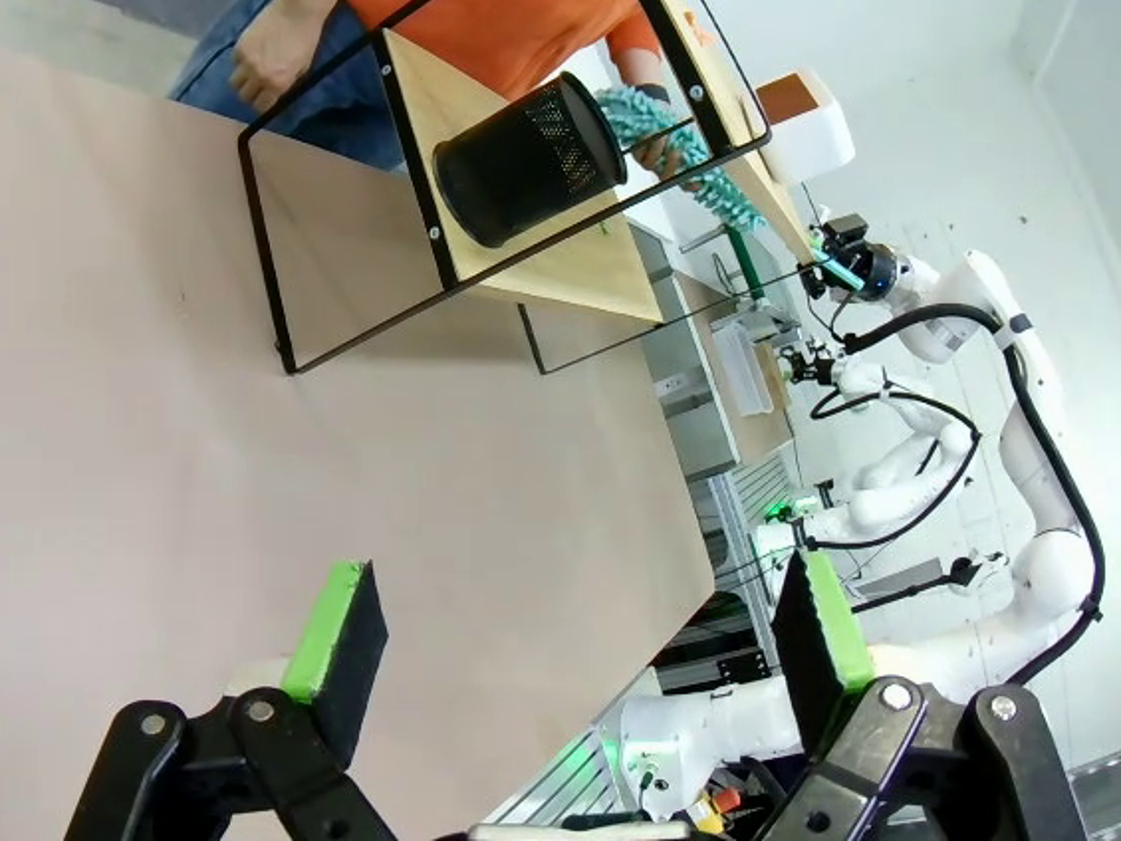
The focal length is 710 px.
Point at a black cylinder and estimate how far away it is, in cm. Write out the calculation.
Pixel: (546, 151)
Edges: (445, 204), (606, 121)
Size in pixels = sqrt((606 - 445)^2 + (204 - 121)^2) = 181 px
Real size ≈ 10.9 cm
Distance from the camera = focal length * real size / size in pixels = 710 * 10.9 / 181 = 42.8 cm
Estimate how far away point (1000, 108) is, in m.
2.571
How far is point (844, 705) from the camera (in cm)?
9.6
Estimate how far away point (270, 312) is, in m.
0.560
